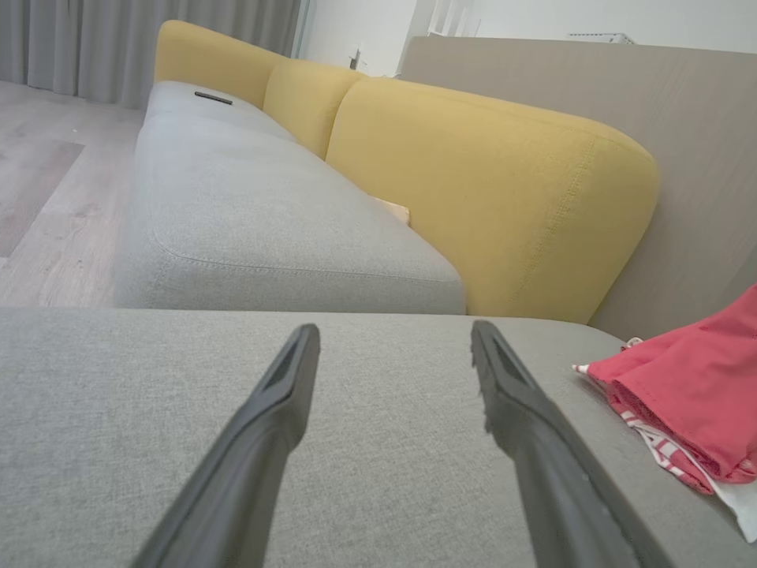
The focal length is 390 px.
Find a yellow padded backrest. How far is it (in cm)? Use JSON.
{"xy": [523, 182], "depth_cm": 71.0}
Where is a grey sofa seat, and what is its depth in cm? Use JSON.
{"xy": [61, 407], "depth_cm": 19.6}
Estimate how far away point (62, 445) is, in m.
0.18
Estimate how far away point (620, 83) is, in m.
0.88
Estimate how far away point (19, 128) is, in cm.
167.7
